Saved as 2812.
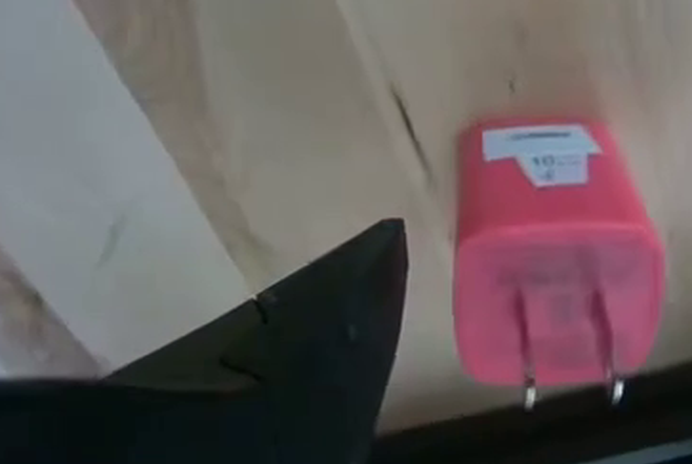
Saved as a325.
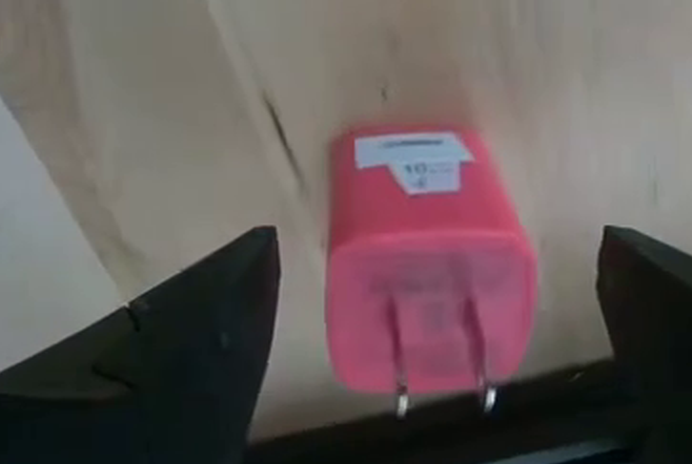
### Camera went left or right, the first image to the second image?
Right.

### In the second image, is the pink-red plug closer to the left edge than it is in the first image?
Yes.

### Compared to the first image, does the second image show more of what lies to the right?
Yes.

